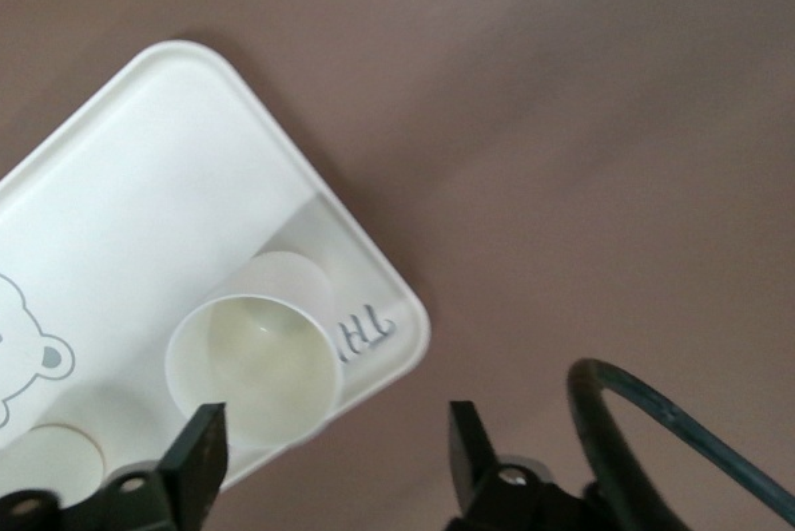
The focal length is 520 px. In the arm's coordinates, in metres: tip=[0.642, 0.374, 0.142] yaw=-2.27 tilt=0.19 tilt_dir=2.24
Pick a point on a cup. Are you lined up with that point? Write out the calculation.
Cup: at (255, 351)
Where the gripper would land: (358, 265)
Offset right in the image ≈ -0.060 m
Offset up in the image ≈ -0.049 m
Image right, in the arm's axes = (cos(yaw), sin(yaw)) = (cos(-2.27), sin(-2.27)) = (-0.644, -0.765)
Image up, in the arm's axes = (-sin(yaw), cos(yaw)) = (0.765, -0.644)
Move = offset right * image right + offset up * image up = -0.060 * (-0.644, -0.765) + (-0.049) * (0.765, -0.644) = (0.001, 0.077) m
New position = tip + move = (0.642, 0.374) + (0.001, 0.077) = (0.643, 0.451) m
Length of the move = sqrt(0.001^2 + 0.077^2) = 0.077 m
Lined up (within 0.02 m)? 0.077 >= 0.02, so no
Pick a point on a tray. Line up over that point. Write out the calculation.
Tray: at (173, 179)
Where the gripper would land: (358, 265)
Offset right in the image ≈ -0.100 m
Offset up in the image ≈ 0.051 m
Image right, in the arm's axes = (cos(yaw), sin(yaw)) = (cos(-2.27), sin(-2.27)) = (-0.644, -0.765)
Image up, in the arm's axes = (-sin(yaw), cos(yaw)) = (0.765, -0.644)
Move = offset right * image right + offset up * image up = -0.100 * (-0.644, -0.765) + 0.051 * (0.765, -0.644) = (0.103, 0.044) m
New position = tip + move = (0.642, 0.374) + (0.103, 0.044) = (0.745, 0.418) m
Length of the move = sqrt(0.103^2 + 0.044^2) = 0.112 m
Lined up to begin with (within 0.02 m)? 0.112 >= 0.02, so no
